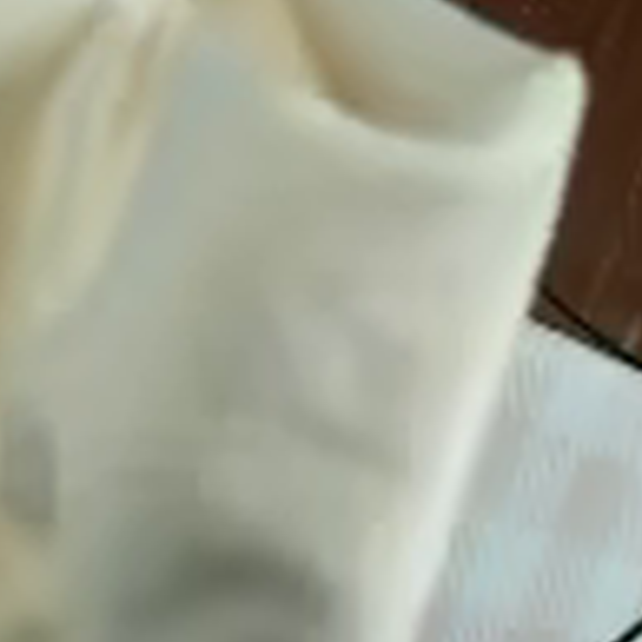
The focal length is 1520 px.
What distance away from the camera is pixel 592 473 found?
1.661 feet

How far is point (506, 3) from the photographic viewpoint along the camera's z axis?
1.468m

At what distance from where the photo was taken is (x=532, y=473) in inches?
19.05

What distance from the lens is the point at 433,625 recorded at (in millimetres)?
471

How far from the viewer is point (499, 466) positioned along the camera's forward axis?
1.548 ft

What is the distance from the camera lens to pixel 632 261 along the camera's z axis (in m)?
1.674

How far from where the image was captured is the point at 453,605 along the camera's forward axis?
47.5cm

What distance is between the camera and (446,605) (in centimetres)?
47.2
